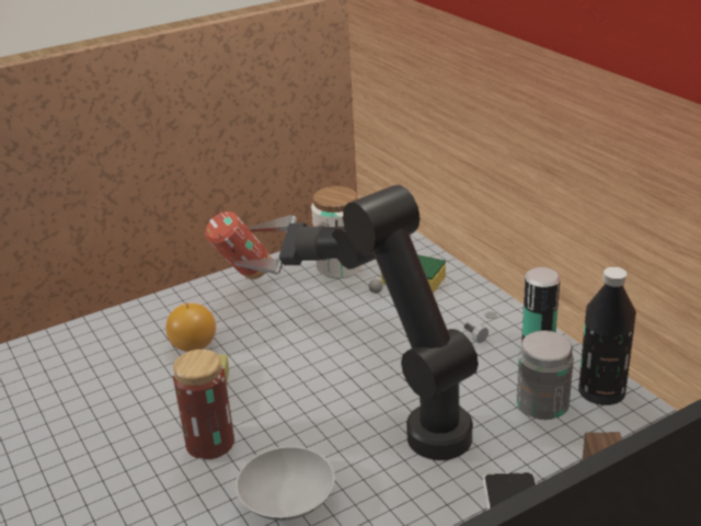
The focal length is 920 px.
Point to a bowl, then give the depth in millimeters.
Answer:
[285,482], 1231 millimeters

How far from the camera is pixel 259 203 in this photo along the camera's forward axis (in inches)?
74.49

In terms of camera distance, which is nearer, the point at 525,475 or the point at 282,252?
the point at 525,475

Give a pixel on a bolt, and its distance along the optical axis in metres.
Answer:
(477, 332), 1.470 metres

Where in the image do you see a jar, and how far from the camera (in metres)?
(236,242), 1.561 metres

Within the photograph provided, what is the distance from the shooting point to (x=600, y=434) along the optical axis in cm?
121.9

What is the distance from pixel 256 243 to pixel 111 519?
571mm

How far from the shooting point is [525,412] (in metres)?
1.321

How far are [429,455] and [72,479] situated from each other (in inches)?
19.30

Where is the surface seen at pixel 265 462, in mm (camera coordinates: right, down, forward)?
(-115, 270, 1243)

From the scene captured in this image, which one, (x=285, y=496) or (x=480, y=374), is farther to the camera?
(x=480, y=374)

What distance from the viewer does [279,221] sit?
1594 mm

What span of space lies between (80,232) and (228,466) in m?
0.650

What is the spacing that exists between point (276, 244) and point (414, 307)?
80.7cm

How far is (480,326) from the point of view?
147.7 centimetres

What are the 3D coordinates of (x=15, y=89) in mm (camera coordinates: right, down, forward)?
(-561, -291, 1543)

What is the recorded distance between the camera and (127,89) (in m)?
1.644

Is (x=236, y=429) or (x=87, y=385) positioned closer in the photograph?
(x=236, y=429)

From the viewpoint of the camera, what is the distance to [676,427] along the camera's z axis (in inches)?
36.36

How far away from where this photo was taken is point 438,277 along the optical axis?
1626mm
